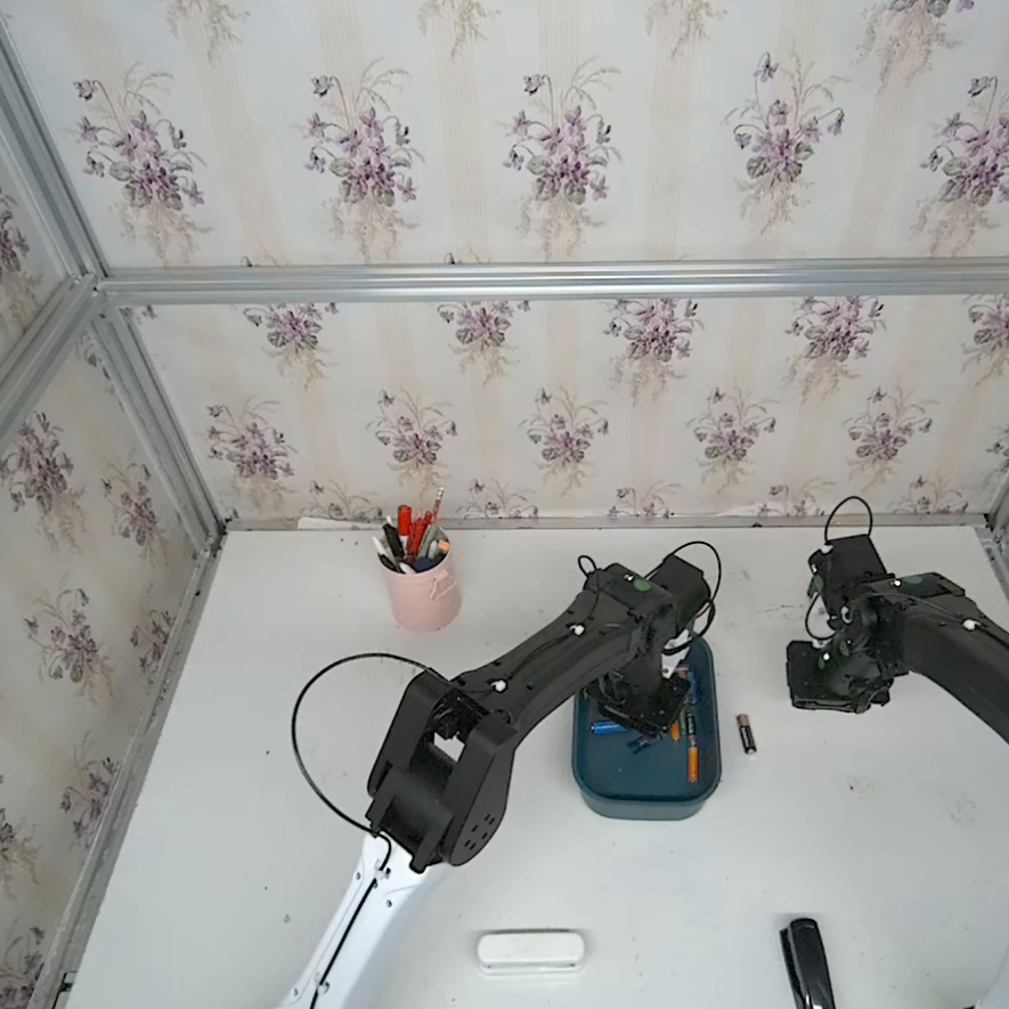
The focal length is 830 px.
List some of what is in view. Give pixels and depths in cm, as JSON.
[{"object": "white eraser box", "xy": [517, 950], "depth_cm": 80.9}, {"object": "black stapler", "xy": [807, 965], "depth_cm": 80.7}]
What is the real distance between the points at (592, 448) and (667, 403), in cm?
12.7
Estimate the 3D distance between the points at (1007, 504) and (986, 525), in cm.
4.3
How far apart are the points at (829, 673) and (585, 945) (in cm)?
36.3
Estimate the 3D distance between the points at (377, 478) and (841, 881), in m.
0.81
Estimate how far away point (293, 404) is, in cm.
110.4
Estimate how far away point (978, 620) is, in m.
0.64
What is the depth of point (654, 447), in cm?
118.7
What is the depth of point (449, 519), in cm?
126.1
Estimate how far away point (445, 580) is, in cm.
104.0
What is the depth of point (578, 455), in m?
1.19
